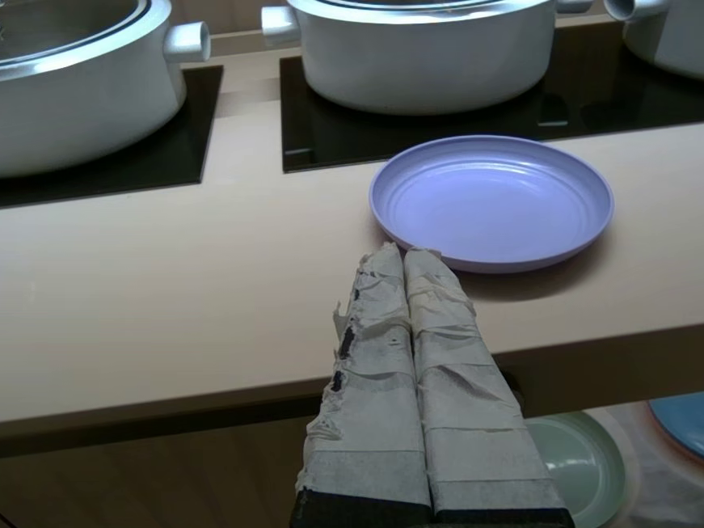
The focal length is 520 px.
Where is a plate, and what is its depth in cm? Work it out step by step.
Location: (491, 198)
Endpoints: (370, 204), (613, 204)
Span in pixels = 613 - 370 = 243 px
Actual span ≈ 19.5 cm
Distance from the camera = focal length × actual span / span in pixels = 520 × 19.5 / 243 = 41.7 cm
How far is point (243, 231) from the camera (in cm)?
46.9
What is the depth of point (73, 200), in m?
0.533
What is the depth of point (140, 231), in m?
0.483
